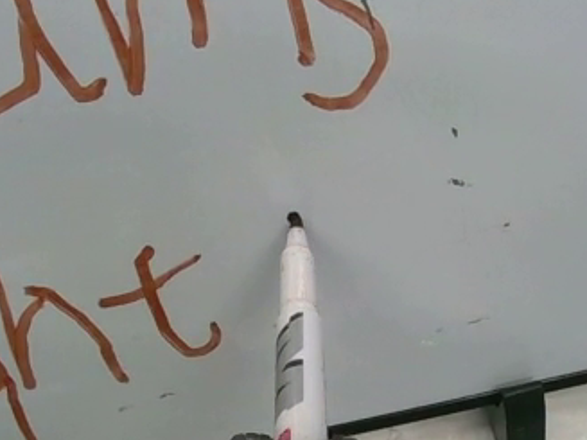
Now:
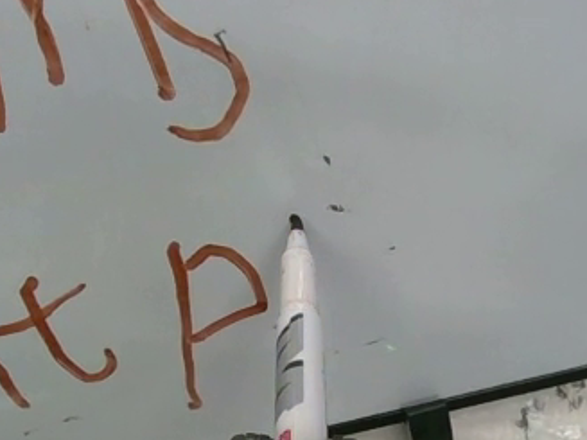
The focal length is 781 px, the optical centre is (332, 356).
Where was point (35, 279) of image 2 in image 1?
[151, 248]
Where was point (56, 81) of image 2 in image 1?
[199, 44]
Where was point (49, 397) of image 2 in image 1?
[149, 372]
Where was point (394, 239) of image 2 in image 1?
[509, 216]
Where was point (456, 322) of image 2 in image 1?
[559, 302]
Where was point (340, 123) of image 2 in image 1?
[472, 94]
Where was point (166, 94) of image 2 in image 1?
[305, 59]
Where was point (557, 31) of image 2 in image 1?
out of view
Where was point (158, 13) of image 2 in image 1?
out of view
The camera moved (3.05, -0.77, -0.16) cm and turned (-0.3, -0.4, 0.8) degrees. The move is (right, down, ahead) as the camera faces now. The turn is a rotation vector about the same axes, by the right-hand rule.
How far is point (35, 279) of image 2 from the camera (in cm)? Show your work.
In image 1: (151, 248)
Lens distortion: small
Without the rotation = (151, 248) rotated by (0.3, 0.4, -0.8) degrees = (155, 247)
Parallax in x = 155 - 35 = 120 px
Pixels from centre = 155 - 332 = -177 px
Depth = (focal length * move right - pixels from centre * move ahead) / parallax = (781 * 3.05 - (-177) * (-0.16)) / 120 = (2382.05 - 28.32) / 120 = 2353.73 / 120 = 19.6 cm
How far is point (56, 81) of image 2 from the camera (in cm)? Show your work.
In image 1: (199, 44)
Lens distortion: small
Without the rotation = (199, 44) rotated by (0.3, 0.4, -0.8) degrees = (200, 41)
Parallax in x = 200 - 56 = 144 px
Pixels from centre = 200 - 332 = -132 px
Depth = (focal length * move right - pixels from centre * move ahead) / parallax = (781 * 3.05 - (-132) * (-0.16)) / 144 = (2382.05 - 21.12) / 144 = 2360.93 / 144 = 16.4 cm
